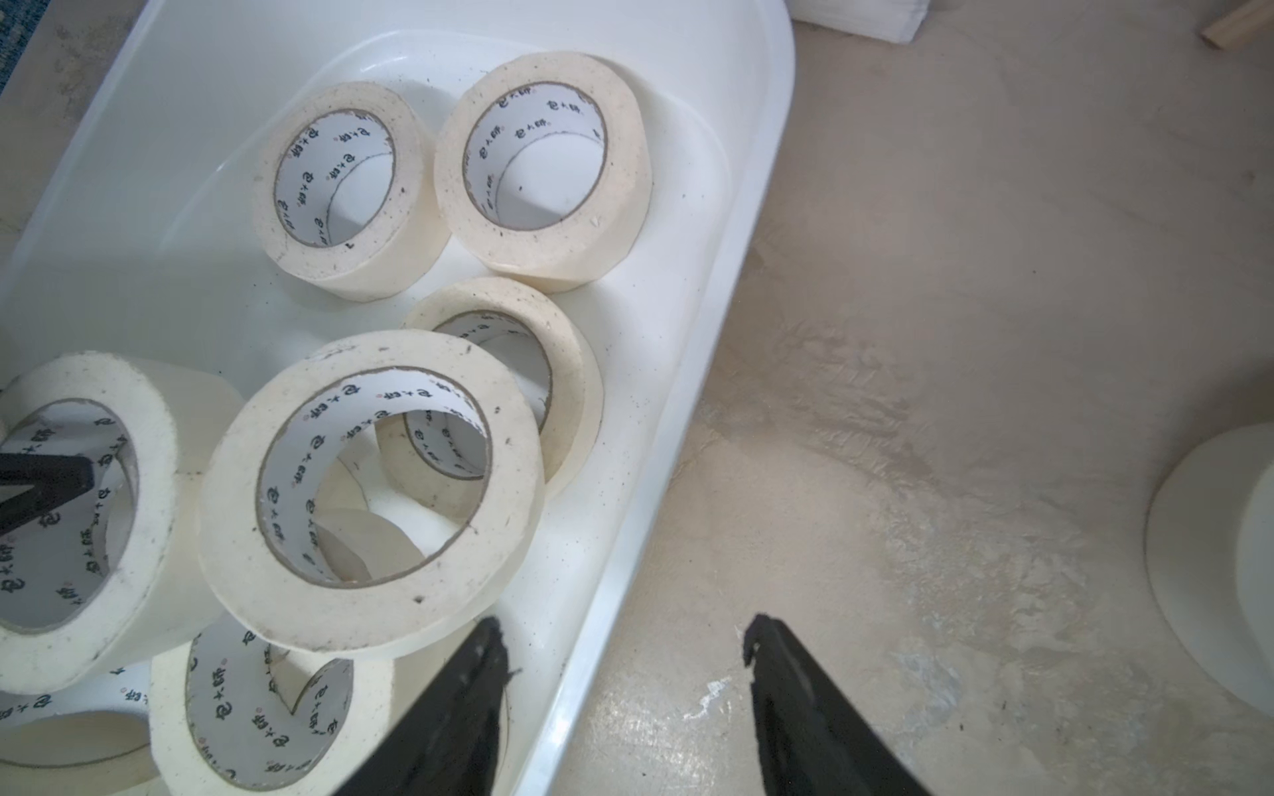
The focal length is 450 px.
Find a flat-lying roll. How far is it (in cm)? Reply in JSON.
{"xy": [373, 377], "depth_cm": 18.5}
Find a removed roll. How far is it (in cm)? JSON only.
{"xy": [103, 590], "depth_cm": 15.6}
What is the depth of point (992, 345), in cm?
22.4
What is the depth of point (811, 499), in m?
0.228
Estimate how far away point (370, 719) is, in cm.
17.6
